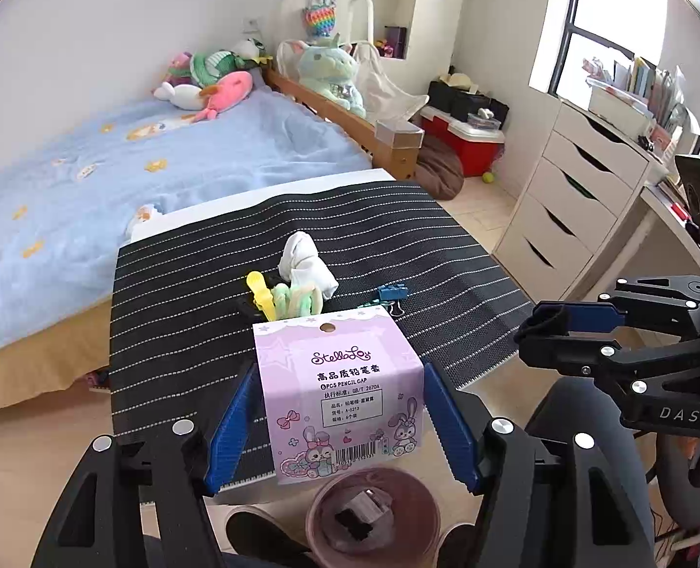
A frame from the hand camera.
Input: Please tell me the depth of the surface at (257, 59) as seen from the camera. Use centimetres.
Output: 98.7 centimetres.
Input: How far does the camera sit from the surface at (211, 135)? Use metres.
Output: 0.719 metres.
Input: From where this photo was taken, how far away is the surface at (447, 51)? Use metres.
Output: 1.260 metres.
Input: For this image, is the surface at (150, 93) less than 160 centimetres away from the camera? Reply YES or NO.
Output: YES.
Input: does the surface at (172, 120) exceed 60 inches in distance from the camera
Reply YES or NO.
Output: NO.
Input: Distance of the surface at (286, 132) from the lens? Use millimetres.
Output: 674 millimetres.
